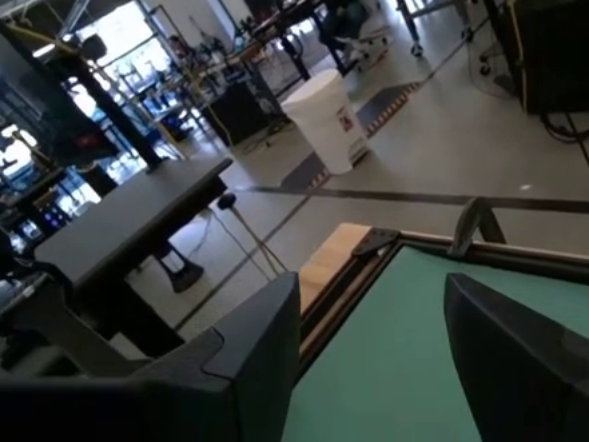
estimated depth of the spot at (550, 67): 200 centimeters
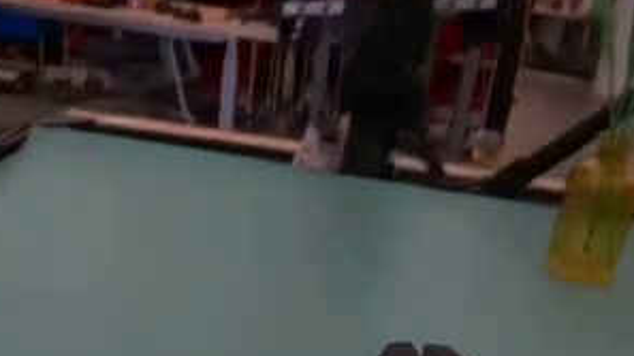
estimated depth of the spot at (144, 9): 304 centimeters
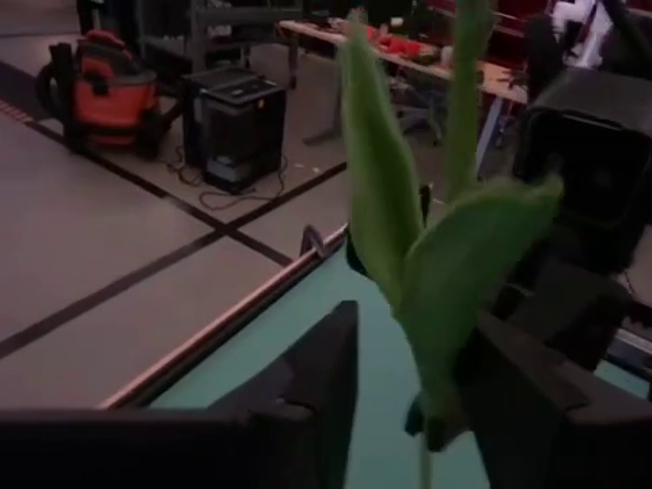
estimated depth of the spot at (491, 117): 294 centimeters
